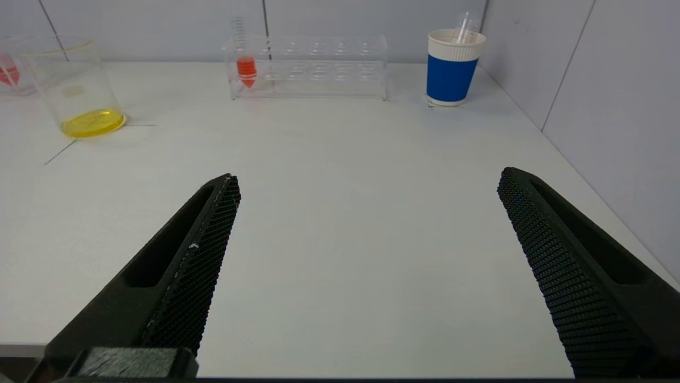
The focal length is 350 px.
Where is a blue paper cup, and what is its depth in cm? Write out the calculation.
Position in the image: (452, 56)
Edges: (454, 105), (457, 29)
Size in the image = √((457 − 454)² + (105 − 29)²) = 76 px
Actual size ≈ 10.8 cm
Depth = focal length × actual size / size in the image = 350 × 10.8 / 76 = 49.7 cm
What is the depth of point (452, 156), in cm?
40.4
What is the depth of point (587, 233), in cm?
9.2
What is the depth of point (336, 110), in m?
0.496
